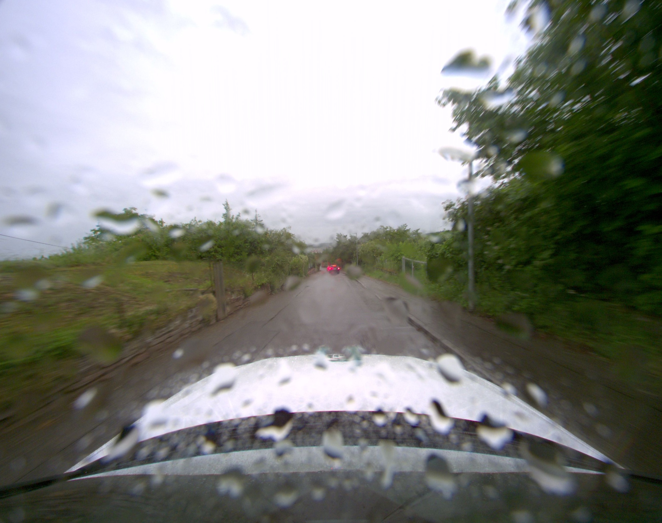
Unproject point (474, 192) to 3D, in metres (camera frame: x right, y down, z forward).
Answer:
(3.56, -1.71, 6.34)

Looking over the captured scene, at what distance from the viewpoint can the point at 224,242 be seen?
44.1 ft

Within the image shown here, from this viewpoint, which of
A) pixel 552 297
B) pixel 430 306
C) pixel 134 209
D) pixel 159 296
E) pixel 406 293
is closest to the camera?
pixel 552 297

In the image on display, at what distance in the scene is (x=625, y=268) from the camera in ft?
12.9

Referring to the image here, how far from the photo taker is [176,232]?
15.1 meters

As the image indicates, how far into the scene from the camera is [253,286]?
31.8ft

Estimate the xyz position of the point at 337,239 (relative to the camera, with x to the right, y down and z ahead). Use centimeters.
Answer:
(35, -553, 6837)

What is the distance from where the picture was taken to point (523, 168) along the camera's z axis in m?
2.82

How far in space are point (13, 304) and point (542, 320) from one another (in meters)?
8.76

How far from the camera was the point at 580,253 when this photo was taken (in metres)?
4.23

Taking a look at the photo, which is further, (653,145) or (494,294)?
(494,294)

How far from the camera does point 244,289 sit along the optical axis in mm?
8896

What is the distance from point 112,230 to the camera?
92.0ft

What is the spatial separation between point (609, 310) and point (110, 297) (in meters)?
9.27

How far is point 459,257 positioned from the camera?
7674 mm

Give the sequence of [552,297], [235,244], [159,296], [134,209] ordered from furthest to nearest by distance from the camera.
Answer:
[134,209], [235,244], [159,296], [552,297]

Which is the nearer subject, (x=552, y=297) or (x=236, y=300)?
(x=552, y=297)

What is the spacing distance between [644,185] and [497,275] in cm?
338

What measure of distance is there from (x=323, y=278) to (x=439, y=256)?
17959 mm

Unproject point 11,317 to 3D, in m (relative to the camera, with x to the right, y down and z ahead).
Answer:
(-4.74, 0.83, 3.63)

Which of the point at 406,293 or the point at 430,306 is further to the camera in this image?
the point at 406,293

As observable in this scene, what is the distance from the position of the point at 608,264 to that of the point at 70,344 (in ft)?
25.3

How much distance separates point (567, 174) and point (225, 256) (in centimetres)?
1353
